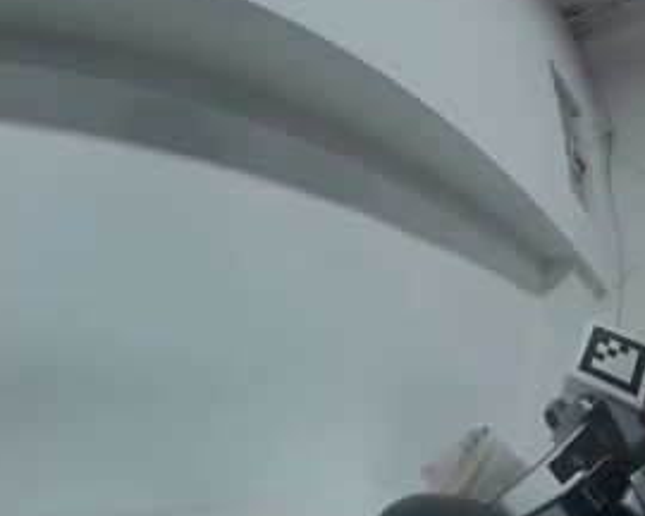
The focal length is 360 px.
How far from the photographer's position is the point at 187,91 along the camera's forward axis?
525 mm

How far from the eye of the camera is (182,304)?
1.551 ft

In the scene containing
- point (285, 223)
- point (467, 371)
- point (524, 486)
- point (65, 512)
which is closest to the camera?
point (524, 486)

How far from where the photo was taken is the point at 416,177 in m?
0.854

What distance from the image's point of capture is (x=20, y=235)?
34.8 centimetres

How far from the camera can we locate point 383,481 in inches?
28.73

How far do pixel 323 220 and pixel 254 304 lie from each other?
203mm

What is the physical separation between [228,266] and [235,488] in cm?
36.2

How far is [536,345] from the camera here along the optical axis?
133.7cm

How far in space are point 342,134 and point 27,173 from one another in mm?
533

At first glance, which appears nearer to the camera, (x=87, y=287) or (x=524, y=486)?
(x=524, y=486)

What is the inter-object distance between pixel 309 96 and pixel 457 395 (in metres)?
0.786

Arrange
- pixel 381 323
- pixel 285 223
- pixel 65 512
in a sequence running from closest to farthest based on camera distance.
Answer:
1. pixel 65 512
2. pixel 285 223
3. pixel 381 323

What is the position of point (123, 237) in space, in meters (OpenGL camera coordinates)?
(-0.253, 0.039, -0.432)

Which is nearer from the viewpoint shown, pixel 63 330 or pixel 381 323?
pixel 63 330

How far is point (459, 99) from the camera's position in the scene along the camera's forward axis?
71.7cm

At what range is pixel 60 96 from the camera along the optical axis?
0.406m

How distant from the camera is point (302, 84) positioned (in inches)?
23.42

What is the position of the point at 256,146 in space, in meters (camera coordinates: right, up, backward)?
(-0.097, 0.179, -0.588)

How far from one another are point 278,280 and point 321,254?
0.102 metres

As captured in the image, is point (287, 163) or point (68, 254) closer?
point (68, 254)

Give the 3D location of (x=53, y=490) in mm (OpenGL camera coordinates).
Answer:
(-342, -289, -308)

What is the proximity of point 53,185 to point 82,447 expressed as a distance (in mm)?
352
